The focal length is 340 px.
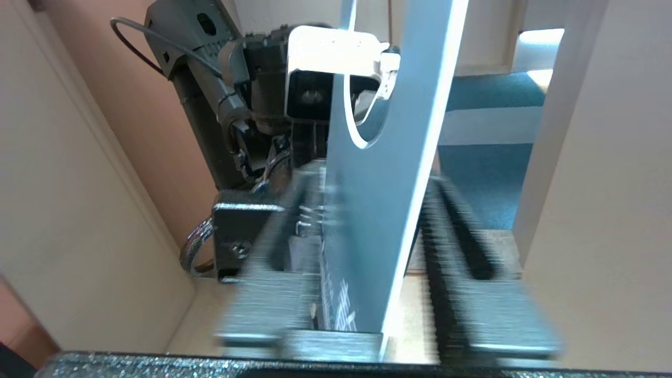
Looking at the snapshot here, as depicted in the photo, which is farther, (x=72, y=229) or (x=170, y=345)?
(x=170, y=345)

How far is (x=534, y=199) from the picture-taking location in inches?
43.52

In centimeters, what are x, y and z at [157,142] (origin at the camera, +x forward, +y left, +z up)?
(95.6, 50.6, 13.4)

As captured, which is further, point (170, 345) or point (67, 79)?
point (170, 345)

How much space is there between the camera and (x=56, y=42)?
793 millimetres

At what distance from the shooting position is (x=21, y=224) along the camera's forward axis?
0.728 metres

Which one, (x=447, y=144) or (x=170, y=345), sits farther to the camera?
(x=447, y=144)

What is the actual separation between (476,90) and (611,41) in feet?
6.823

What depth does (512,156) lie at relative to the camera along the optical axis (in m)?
1.792

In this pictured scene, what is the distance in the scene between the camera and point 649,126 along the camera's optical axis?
497mm

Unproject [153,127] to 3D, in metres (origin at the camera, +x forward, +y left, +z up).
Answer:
(0.928, 0.503, 0.171)

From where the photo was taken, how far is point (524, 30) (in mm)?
2521

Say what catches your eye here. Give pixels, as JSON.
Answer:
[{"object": "sign", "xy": [378, 199]}]

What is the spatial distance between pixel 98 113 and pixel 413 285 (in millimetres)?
1114

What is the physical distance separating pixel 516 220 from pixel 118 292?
1391 millimetres

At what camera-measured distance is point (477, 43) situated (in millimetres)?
2676

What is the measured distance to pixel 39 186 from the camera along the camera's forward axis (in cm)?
76.0

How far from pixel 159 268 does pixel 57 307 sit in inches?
13.25
